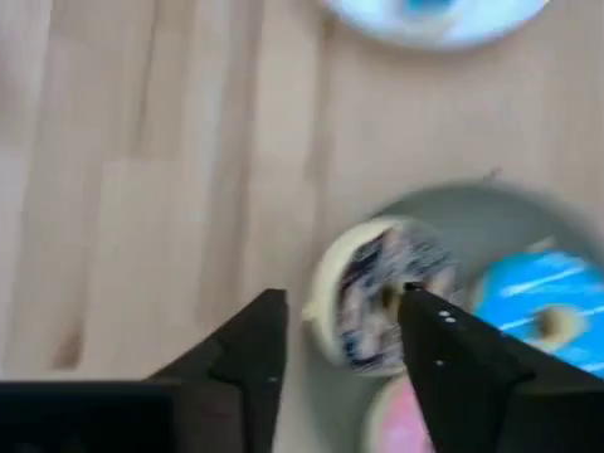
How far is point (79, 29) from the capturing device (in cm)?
26.0

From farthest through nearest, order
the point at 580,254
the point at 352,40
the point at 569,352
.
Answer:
the point at 352,40 > the point at 580,254 > the point at 569,352

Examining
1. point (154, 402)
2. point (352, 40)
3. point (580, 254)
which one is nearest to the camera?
point (154, 402)

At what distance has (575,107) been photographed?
251 millimetres

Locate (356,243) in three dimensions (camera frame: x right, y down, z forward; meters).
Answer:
(0.027, 0.008, 0.201)

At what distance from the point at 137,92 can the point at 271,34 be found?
9.2 centimetres

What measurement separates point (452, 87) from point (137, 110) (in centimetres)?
19.8

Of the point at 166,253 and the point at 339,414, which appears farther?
the point at 166,253

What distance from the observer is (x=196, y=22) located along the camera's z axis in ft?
0.852

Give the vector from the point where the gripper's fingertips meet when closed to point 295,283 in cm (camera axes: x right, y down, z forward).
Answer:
(-1.5, 1.5, 13.3)

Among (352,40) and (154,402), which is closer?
(154,402)

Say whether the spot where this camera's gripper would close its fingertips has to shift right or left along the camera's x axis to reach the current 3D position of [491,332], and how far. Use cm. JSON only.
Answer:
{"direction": "right", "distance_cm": 2.4}

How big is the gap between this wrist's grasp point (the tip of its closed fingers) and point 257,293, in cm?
14.0

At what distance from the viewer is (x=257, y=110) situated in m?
0.253

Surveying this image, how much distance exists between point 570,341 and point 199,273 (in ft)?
0.677

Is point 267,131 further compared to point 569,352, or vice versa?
point 267,131

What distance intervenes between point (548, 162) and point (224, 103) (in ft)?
0.668

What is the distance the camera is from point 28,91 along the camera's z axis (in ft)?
0.842

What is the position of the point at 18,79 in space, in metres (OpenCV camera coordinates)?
(-0.181, -0.094, 0.258)

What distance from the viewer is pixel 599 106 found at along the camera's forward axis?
251 millimetres

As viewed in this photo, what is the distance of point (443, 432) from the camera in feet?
0.256

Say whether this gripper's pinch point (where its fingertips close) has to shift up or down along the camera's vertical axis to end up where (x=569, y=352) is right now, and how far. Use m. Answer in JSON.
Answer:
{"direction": "down", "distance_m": 0.047}

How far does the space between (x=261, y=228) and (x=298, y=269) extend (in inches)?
1.33

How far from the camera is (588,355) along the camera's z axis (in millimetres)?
208

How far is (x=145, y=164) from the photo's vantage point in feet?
0.824

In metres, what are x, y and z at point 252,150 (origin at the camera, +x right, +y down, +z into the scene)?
(-0.031, -0.047, 0.251)

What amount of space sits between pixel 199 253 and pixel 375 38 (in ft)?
0.571
